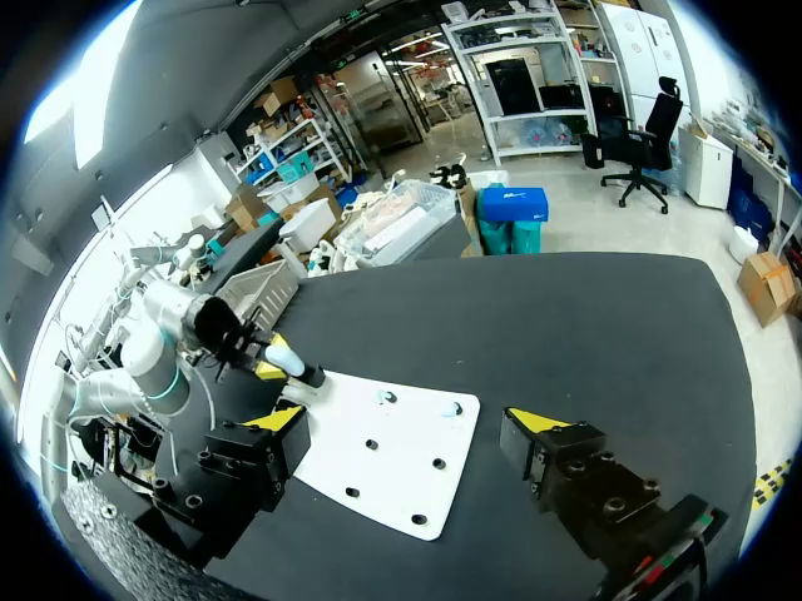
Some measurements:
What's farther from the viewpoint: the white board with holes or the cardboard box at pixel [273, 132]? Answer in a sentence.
When the white board with holes and the cardboard box at pixel [273, 132] are compared by camera distance, the farther is the cardboard box.
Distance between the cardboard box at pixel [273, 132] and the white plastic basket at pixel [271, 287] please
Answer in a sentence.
The distance of the cardboard box at pixel [273, 132] from the white plastic basket at pixel [271, 287] is about 3.878m.
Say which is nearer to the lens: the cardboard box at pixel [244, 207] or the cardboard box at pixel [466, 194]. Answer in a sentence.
Out of the cardboard box at pixel [244, 207] and the cardboard box at pixel [466, 194], closest to the camera is the cardboard box at pixel [466, 194].
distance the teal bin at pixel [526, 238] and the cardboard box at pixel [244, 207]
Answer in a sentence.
The teal bin at pixel [526, 238] and the cardboard box at pixel [244, 207] sit about 3.376m from each other.
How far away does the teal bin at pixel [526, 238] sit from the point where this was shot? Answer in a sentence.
The teal bin at pixel [526, 238] lies at roughly 1.149m from the camera.
